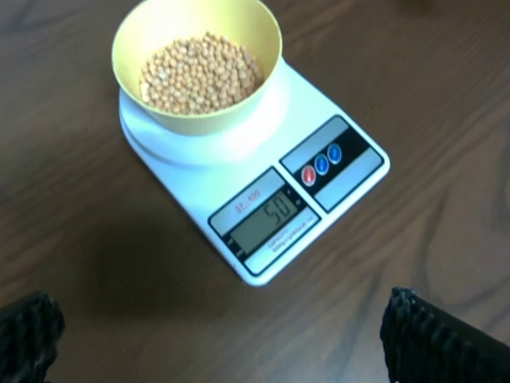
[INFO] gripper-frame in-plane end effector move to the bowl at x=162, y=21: Left 4.9 cm, then up 7.3 cm.
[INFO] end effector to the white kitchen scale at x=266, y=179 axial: 17.2 cm.
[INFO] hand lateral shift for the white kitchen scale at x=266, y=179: Right 3.2 cm.
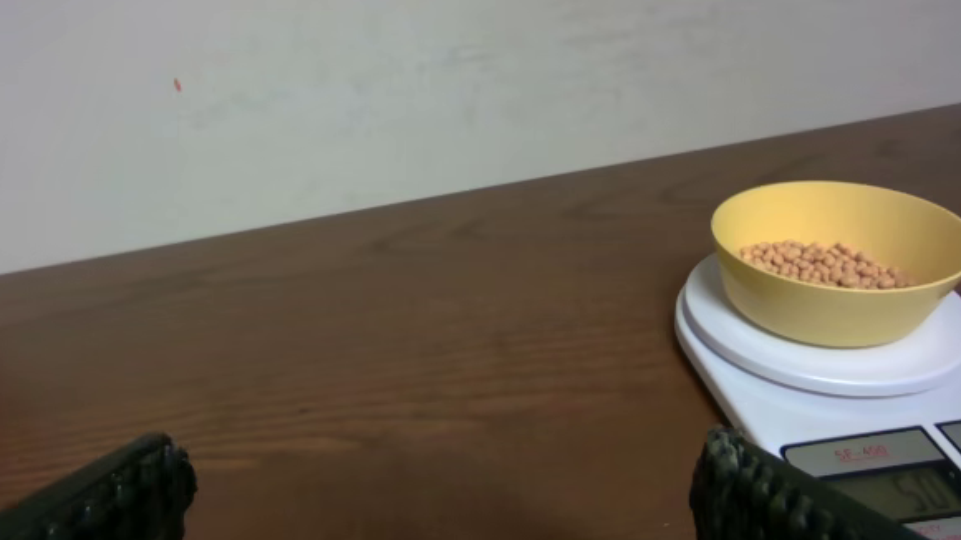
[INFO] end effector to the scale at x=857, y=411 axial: 13.3 cm.
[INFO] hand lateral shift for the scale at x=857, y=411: Right 20.0 cm.
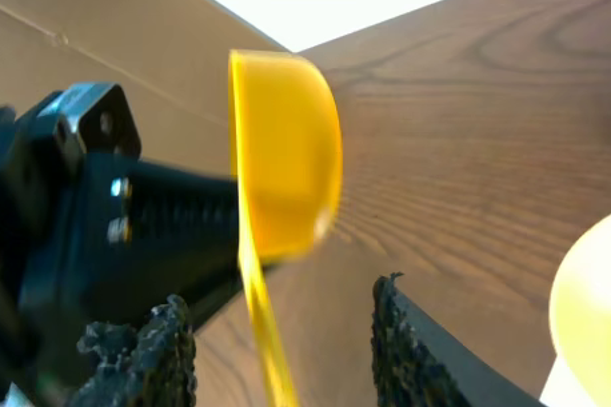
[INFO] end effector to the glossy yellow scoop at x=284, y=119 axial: 5.0 cm.
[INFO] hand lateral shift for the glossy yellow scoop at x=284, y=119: Right 0.5 cm.
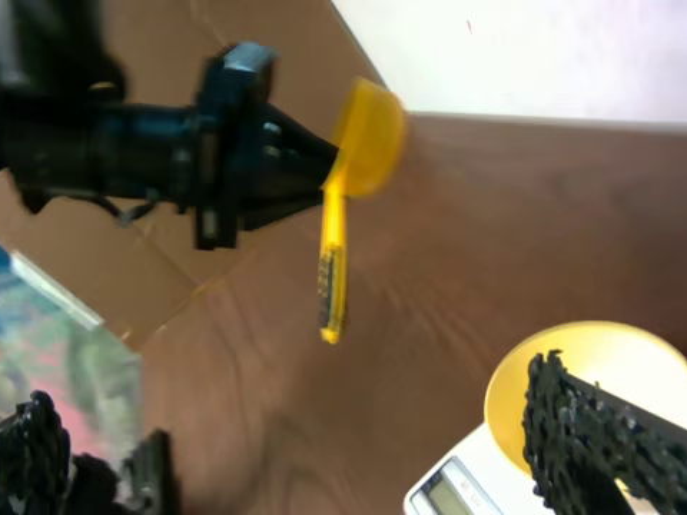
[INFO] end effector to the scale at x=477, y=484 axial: 17.9 cm.
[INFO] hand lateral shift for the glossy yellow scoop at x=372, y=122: Right 5.0 cm.
